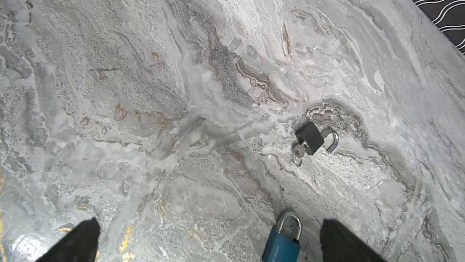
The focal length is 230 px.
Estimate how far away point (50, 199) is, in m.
0.211
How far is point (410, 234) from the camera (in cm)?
34.4
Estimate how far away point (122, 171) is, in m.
0.235
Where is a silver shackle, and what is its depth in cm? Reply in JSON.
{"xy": [286, 214], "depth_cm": 27.6}
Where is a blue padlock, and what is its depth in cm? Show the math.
Location: (282, 251)
Edge pixels: (269, 238), (299, 247)
Apparent size = sqrt((299 - 269)^2 + (247 - 238)^2) = 31 px
Real size: about 3.8 cm
Distance from the camera = focal length * real size / apparent size = 230 * 3.8 / 31 = 28.2 cm
